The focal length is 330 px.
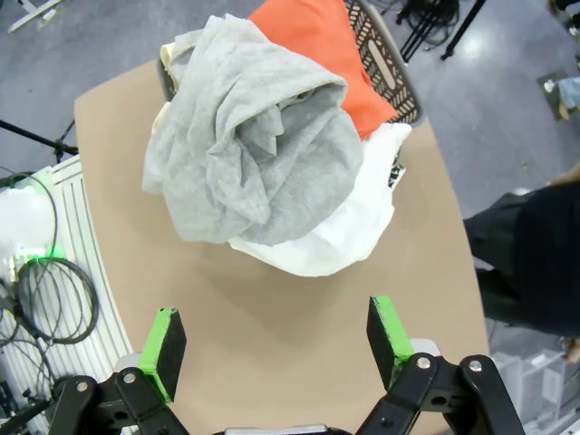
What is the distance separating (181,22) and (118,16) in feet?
1.361

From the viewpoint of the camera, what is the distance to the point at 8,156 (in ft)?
4.440

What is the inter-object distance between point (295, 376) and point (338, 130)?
0.384 meters

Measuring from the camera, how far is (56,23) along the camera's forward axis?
1.360m

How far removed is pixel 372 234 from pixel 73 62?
184.5cm

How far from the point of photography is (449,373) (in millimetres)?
88

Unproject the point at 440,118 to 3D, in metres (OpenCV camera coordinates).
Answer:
(0.715, -0.515, 1.400)

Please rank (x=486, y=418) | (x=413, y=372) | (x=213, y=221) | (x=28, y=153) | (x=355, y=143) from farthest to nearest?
(x=28, y=153) → (x=213, y=221) → (x=355, y=143) → (x=413, y=372) → (x=486, y=418)

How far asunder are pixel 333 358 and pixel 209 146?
373 millimetres

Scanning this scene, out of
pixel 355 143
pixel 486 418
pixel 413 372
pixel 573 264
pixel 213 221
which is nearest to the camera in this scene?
pixel 486 418

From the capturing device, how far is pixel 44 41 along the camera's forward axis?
1358 mm

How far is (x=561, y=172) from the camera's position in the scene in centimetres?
142.0

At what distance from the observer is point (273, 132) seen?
0.948 feet

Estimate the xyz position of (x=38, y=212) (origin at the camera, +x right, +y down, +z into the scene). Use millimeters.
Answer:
(-555, -31, 576)

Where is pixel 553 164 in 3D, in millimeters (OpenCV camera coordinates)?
(1488, -352, 1418)

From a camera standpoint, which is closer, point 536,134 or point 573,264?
point 573,264

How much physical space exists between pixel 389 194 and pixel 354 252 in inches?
4.53

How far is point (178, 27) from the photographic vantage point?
1.384m

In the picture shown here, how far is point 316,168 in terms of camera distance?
0.320 metres

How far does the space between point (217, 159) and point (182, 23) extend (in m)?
1.544

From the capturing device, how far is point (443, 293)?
0.502 m

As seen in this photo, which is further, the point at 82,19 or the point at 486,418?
the point at 82,19

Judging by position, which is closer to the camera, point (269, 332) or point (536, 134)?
point (269, 332)
